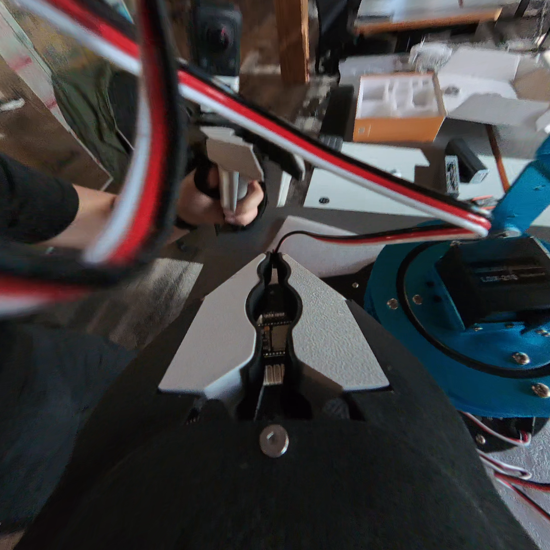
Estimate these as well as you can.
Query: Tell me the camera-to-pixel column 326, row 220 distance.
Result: 28.8 cm
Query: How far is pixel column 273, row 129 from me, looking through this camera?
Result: 9.7 cm
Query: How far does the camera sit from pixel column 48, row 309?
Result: 160.0 cm
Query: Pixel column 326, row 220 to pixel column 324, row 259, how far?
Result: 6.0 cm
